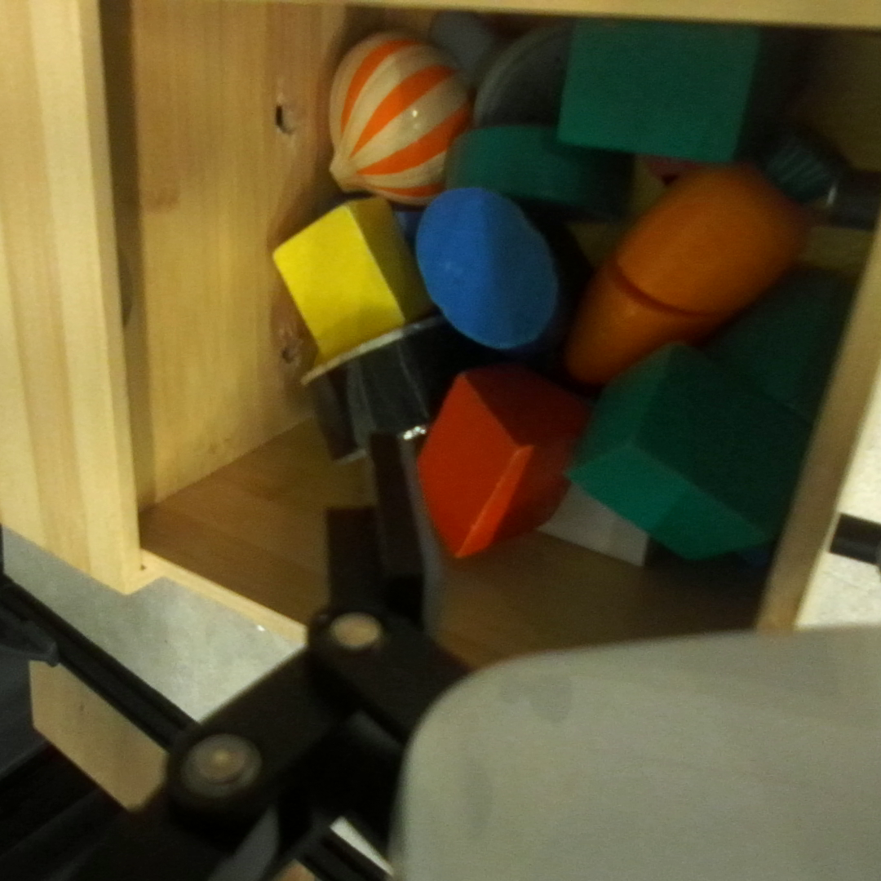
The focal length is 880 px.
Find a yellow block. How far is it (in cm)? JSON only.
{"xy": [351, 277], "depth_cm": 26.2}
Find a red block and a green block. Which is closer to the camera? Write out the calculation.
Red block: pixel (493, 464), depth ~ 22.3 cm
Green block: pixel (688, 449), depth ~ 20.2 cm
Comparison: 20.2 < 22.3
Answer: green block
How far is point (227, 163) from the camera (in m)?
0.26
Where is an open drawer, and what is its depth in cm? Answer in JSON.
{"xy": [872, 348], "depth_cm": 13.4}
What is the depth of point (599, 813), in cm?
6.8
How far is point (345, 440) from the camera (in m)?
0.27
